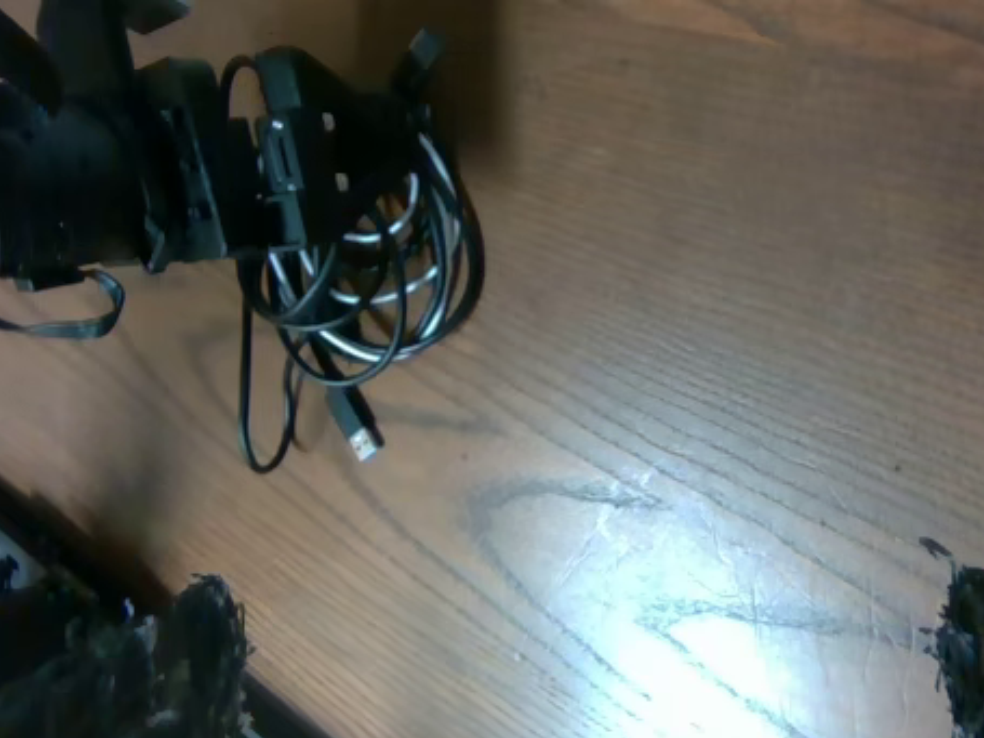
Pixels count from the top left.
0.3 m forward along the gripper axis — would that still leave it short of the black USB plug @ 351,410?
No.

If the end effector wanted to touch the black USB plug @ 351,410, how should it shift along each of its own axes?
Left by 0.111 m, down by 0.080 m, forward by 0.231 m.

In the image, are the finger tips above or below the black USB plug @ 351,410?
Below.

